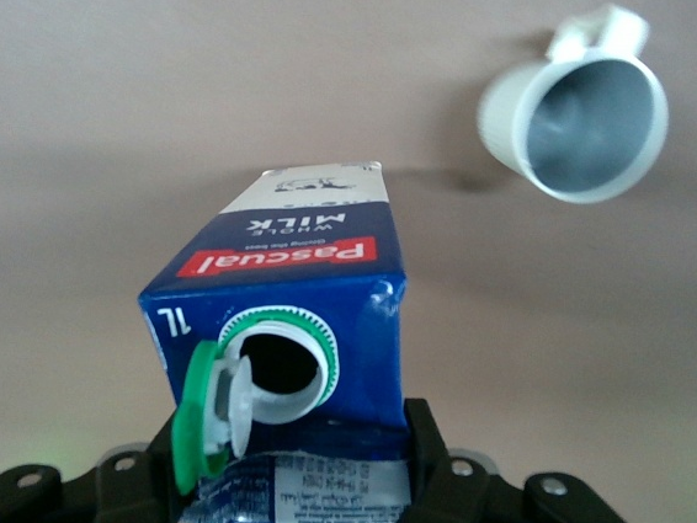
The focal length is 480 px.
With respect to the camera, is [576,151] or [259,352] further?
[576,151]

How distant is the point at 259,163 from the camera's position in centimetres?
37.3

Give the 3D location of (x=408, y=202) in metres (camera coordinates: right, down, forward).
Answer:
(0.047, -0.047, 0.382)

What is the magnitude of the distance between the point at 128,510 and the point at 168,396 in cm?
39.0

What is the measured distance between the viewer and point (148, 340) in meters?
0.43

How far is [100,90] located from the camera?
13.92 inches

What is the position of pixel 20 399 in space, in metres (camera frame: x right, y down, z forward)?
(-0.319, 0.134, 0.454)

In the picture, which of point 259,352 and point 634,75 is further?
point 634,75

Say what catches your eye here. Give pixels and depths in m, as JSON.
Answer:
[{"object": "milk", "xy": [277, 286], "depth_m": 0.120}]

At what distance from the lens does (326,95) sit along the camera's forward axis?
13.96 inches

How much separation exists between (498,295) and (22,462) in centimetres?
50.0

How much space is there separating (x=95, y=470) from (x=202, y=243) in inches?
2.96

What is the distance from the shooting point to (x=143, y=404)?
45.4cm

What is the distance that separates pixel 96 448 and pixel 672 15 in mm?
618

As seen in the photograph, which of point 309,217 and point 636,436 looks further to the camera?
point 636,436

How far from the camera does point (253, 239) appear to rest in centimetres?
16.1

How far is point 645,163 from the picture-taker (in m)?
0.28

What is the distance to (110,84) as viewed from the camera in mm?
352
